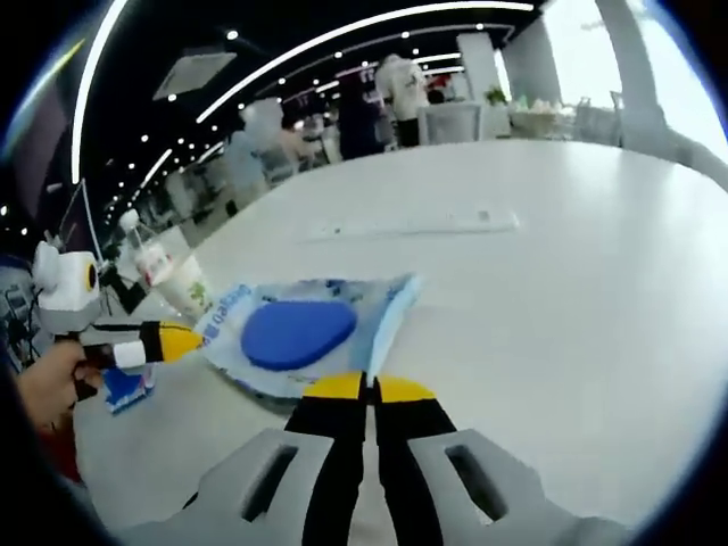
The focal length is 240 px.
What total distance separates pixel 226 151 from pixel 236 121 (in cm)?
48.0

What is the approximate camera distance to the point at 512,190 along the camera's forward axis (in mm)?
309

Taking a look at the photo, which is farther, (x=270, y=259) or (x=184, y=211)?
(x=184, y=211)

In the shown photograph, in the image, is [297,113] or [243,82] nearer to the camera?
[297,113]

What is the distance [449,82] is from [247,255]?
220.62 inches

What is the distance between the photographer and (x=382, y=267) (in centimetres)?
24.1

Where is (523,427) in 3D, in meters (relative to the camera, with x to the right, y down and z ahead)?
(0.082, 0.084, 0.087)

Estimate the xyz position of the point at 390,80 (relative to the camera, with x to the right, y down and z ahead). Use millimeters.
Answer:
(212, -1826, 1818)

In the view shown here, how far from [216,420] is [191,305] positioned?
0.475 feet

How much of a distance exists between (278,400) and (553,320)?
20.2cm

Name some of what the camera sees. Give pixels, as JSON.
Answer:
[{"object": "bag", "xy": [380, 305]}]

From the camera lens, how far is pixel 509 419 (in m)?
0.095

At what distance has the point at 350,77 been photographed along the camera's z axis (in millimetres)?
2216

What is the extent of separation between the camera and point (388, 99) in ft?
6.618

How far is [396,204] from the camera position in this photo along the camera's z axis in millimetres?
369

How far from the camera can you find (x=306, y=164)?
2712 millimetres

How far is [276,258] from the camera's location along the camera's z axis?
1.080 feet

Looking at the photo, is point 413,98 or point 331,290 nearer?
point 331,290
